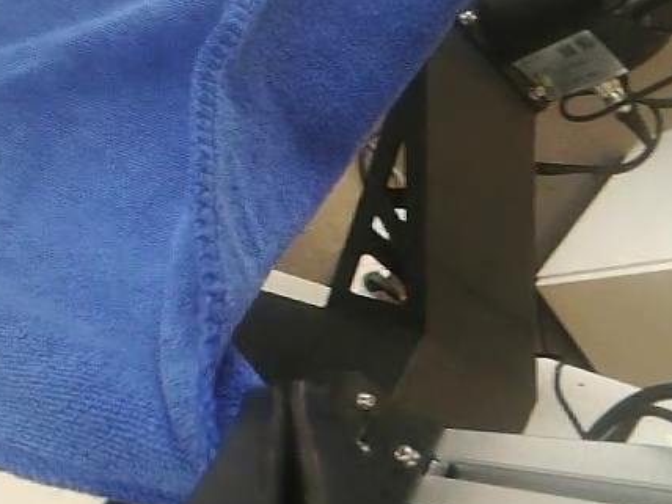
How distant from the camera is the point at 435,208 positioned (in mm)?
534

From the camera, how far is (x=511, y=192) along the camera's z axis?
0.574 metres

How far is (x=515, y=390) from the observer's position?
1.955 feet

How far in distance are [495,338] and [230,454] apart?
1.655ft

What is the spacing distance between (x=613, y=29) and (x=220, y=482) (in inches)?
17.59

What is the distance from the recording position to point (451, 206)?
542 mm

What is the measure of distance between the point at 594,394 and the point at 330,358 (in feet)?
0.776

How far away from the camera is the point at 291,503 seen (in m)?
0.093

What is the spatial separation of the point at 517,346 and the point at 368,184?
0.546 ft

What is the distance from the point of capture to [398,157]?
54.8 cm

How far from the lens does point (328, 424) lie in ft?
0.336

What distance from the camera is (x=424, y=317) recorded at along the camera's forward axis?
0.541m

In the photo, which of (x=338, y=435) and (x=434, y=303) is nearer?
(x=338, y=435)

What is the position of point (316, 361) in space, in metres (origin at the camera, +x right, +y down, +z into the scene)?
(-0.013, 0.074, 0.525)

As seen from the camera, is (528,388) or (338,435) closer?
(338,435)

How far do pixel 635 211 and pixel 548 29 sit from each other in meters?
1.328

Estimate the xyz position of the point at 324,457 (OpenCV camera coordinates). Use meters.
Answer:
(-0.001, 0.025, 0.093)

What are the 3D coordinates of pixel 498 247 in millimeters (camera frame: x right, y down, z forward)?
(117, -4, 574)

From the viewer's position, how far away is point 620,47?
0.480 m

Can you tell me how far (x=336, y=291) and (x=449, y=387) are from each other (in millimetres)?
114
